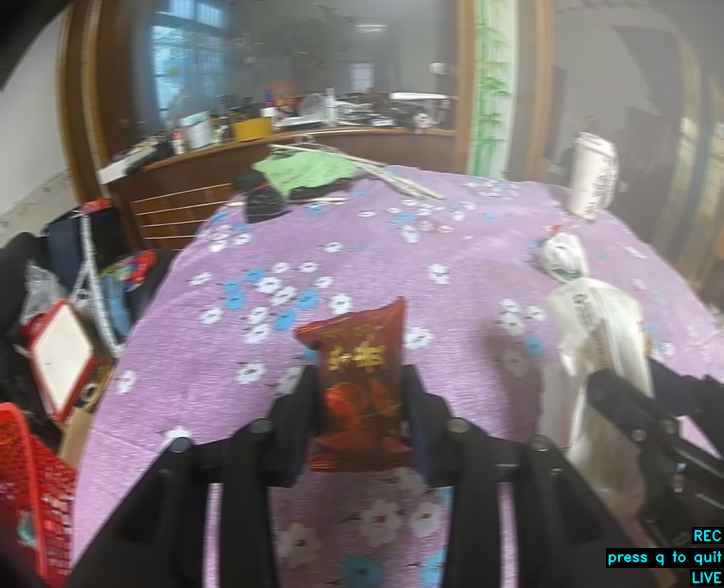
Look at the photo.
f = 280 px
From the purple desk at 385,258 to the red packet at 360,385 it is 0.212 m.
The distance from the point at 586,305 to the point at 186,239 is 0.994 m.
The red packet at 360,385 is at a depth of 0.097 m.
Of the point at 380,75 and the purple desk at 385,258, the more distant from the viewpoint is the point at 380,75.
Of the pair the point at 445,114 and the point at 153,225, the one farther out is the point at 153,225.
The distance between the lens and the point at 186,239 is 0.786 m.
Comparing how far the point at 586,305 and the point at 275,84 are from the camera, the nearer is the point at 586,305.
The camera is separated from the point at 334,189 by 0.439 m.
